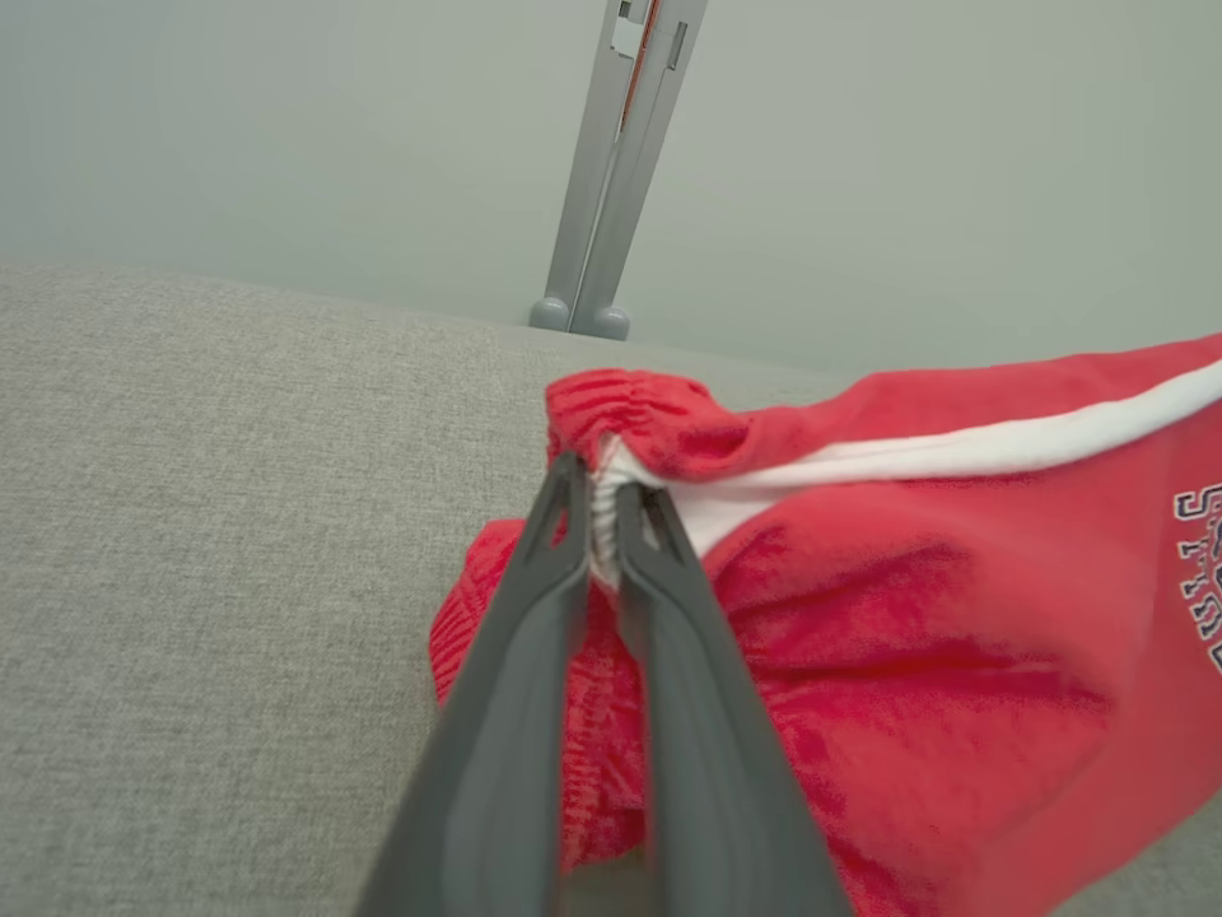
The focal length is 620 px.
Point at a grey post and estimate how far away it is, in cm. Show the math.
Position in the image: (615, 167)
Edges: (574, 152), (654, 172)
Size in the image = √((654 − 574)² + (172 − 152)²) = 82 px
Physical size ≈ 7.5 cm
Depth = focal length × physical size ÷ size in the image = 620 × 7.5 ÷ 82 = 56.7 cm
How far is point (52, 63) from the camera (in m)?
0.46
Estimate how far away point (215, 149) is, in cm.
51.8
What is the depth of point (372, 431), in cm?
22.6
